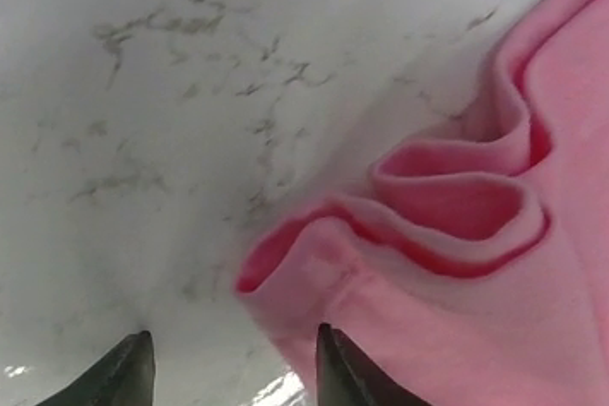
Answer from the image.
<question>Is the gripper more to the left than the bunched sleeve located at (450,201) is?
(A) Yes
(B) No</question>
<answer>(A)</answer>
<question>Going 2 inches along the direction the fingers point: short of the bunched sleeve located at (450,201) still?
(A) Yes
(B) No</question>
<answer>(B)</answer>
